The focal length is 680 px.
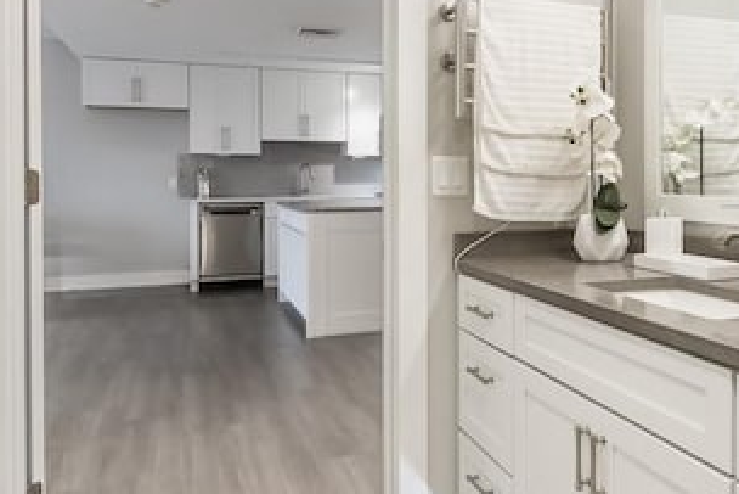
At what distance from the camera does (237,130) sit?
7.28 m

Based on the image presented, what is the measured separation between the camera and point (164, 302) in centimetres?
663

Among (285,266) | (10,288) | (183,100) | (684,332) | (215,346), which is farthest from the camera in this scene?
(183,100)

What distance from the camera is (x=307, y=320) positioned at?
4967 mm

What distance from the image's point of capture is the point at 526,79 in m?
1.94

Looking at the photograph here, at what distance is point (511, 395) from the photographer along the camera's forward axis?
1.71 m

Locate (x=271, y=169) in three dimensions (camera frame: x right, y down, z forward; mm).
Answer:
(-1034, -895, 7884)

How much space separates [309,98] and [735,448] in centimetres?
682

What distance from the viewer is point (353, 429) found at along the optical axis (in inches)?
128

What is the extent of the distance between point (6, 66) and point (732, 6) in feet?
6.06

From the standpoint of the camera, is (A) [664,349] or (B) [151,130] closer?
(A) [664,349]

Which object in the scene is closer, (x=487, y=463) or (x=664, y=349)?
(x=664, y=349)

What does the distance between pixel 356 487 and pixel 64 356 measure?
2805 millimetres

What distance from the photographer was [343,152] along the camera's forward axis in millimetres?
7979

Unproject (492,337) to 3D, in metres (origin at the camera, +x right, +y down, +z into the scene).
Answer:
(0.34, 0.24, 1.82)

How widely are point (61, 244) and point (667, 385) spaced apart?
7.18 meters

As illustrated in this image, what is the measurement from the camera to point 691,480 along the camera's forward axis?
1.08 m

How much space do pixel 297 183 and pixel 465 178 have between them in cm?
601

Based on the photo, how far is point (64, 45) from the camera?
7007 mm

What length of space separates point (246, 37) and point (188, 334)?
8.25 ft

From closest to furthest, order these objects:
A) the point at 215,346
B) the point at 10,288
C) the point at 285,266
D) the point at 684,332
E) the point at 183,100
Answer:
the point at 684,332, the point at 10,288, the point at 215,346, the point at 285,266, the point at 183,100

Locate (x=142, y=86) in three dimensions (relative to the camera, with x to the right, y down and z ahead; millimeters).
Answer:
(-2162, -1607, 7087)

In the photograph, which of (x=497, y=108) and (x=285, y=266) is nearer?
(x=497, y=108)
